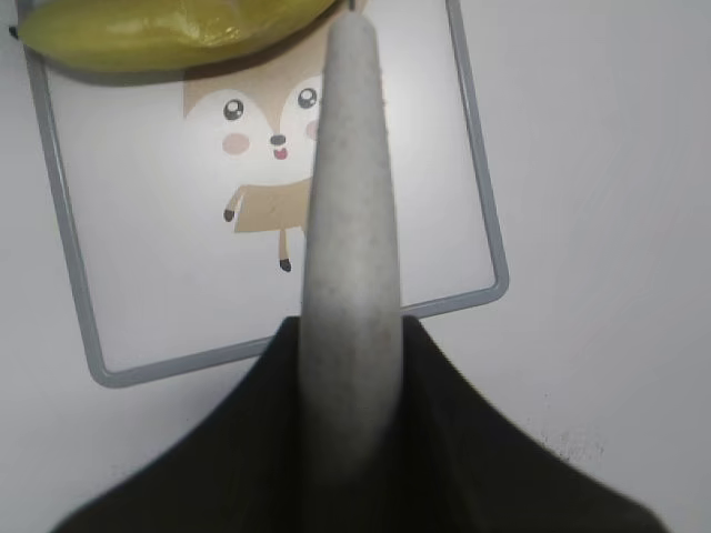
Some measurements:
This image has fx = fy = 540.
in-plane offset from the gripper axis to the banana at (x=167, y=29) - 8.1 cm to the left; 6.0 cm up
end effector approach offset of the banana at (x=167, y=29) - 17.1 cm
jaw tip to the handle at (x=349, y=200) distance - 4.2 cm
